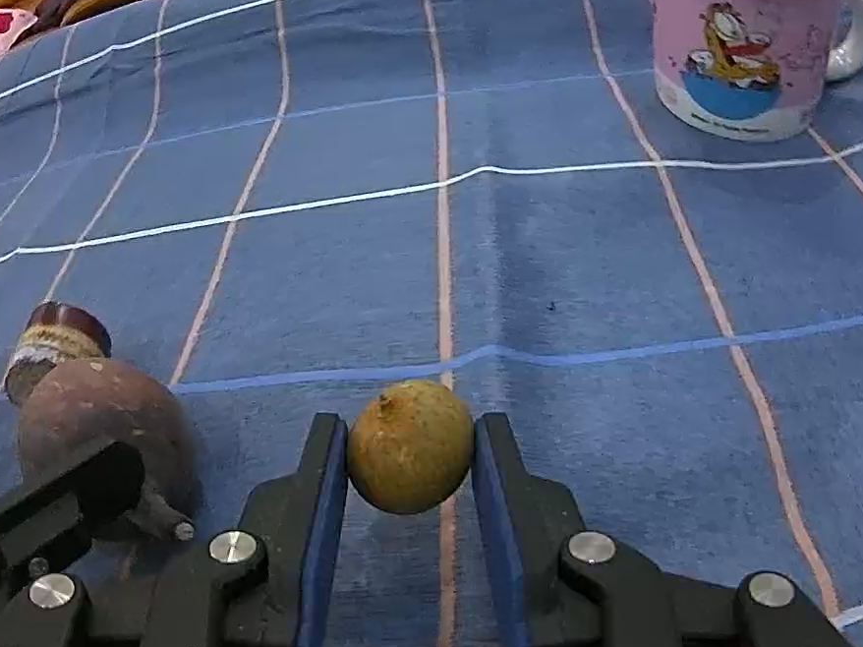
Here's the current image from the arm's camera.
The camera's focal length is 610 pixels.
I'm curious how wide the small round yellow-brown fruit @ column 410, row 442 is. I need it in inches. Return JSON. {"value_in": 0.9}
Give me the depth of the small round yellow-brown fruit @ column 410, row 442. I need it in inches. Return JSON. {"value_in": 4.3}
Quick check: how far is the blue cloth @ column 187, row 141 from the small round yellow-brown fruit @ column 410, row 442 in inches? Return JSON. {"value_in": 10.6}
